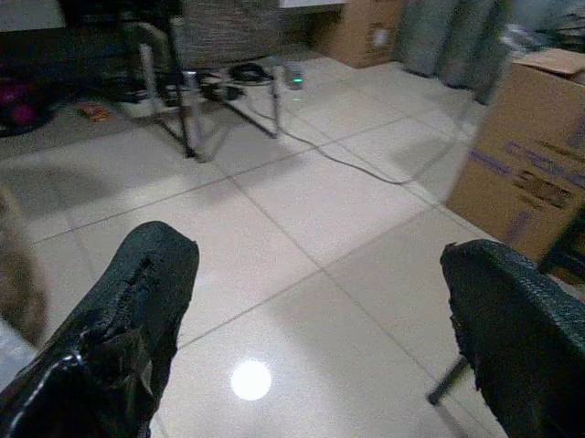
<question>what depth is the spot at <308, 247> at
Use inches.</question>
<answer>The depth is 45.1 in.</answer>
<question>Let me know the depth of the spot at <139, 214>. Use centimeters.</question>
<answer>That's 122.1 cm.</answer>
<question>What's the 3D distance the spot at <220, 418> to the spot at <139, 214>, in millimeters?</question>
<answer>It comes to 712 mm.</answer>
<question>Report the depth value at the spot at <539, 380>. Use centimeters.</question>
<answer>Approximately 6.5 cm.</answer>
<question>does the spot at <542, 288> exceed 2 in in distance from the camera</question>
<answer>Yep.</answer>
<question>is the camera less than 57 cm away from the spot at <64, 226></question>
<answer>Nope.</answer>
